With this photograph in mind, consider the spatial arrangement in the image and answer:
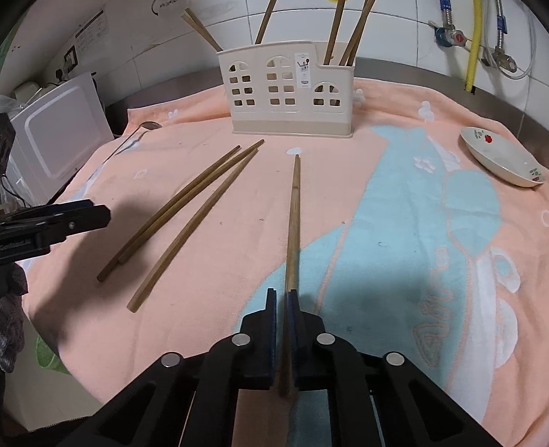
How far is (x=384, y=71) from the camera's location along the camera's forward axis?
0.316m

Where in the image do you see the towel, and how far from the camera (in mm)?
(389,210), 184 mm

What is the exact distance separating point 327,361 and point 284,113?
30.9 cm

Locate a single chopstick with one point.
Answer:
[293,217]

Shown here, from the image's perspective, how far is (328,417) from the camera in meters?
0.081

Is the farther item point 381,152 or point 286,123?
point 286,123

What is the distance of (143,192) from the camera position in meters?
0.256

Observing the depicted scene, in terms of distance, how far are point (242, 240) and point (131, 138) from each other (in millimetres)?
428

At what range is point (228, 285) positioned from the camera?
0.489ft

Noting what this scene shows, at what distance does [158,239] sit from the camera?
0.624ft

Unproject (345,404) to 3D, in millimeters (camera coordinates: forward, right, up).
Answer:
(44, 19, -48)

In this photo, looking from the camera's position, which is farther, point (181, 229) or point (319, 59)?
point (319, 59)

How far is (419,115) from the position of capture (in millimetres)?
338

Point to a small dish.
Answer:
(503, 156)

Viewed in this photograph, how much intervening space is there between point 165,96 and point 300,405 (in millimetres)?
612

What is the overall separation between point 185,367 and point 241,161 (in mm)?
246

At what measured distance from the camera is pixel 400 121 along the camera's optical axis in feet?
1.138

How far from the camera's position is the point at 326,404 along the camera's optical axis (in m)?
0.087

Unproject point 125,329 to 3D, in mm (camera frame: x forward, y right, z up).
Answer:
(127, -112, -76)

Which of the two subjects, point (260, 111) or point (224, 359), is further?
point (260, 111)

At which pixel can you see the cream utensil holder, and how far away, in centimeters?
[290,96], 27.6 centimeters
